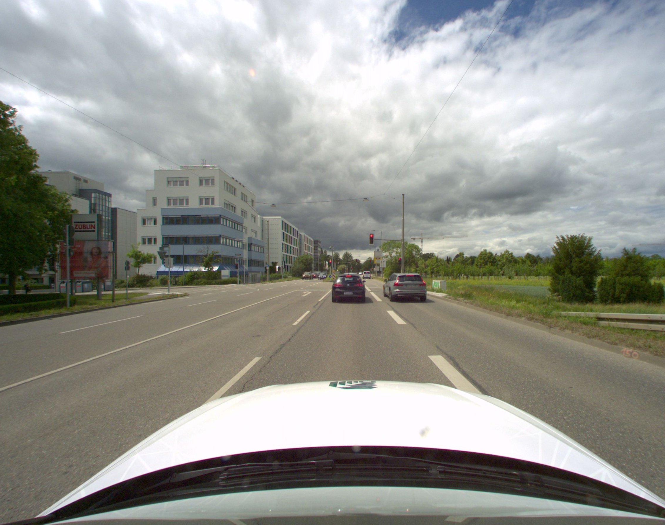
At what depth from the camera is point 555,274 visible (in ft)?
69.2

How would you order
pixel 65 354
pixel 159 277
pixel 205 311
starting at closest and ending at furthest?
pixel 65 354 → pixel 205 311 → pixel 159 277

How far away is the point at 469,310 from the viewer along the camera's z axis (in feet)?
34.6

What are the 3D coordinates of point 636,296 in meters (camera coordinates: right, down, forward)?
(20.43, 2.27, 17.95)

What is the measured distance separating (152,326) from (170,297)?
12.5m

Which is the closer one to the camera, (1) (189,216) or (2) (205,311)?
(2) (205,311)

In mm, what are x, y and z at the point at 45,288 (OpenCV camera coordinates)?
(-51363, 4697, 54506)

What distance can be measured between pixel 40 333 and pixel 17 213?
13.1m

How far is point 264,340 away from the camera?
6598mm

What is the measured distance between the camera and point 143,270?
5639 cm

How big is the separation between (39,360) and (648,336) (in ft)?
37.4

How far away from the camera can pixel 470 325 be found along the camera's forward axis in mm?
7648

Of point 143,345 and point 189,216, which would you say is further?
point 189,216

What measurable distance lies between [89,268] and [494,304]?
28.4m

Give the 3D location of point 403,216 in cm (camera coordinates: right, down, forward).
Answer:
(871, -550, 3439)

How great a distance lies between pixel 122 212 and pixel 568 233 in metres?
84.5

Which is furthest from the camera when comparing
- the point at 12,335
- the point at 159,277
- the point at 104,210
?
the point at 104,210

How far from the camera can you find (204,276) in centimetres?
4464

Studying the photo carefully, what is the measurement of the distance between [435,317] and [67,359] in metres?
9.02

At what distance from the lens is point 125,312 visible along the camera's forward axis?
1257cm

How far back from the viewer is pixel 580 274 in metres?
20.0

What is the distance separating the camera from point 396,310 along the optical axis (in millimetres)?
11271

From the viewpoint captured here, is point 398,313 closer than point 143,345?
No
